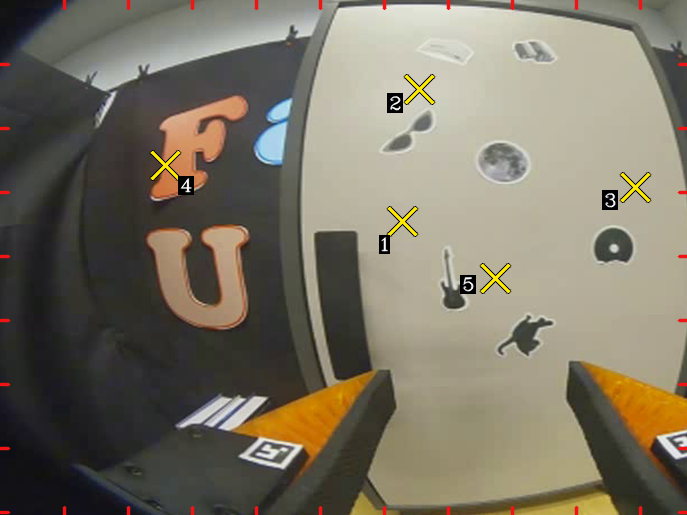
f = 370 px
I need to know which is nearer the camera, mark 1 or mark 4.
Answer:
Mark 1.
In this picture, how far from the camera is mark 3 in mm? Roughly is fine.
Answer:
About 260 mm.
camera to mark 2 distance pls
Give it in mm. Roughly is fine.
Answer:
About 303 mm.
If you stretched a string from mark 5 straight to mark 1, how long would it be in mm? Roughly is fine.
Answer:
About 97 mm.
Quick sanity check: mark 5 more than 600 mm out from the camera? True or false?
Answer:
False.
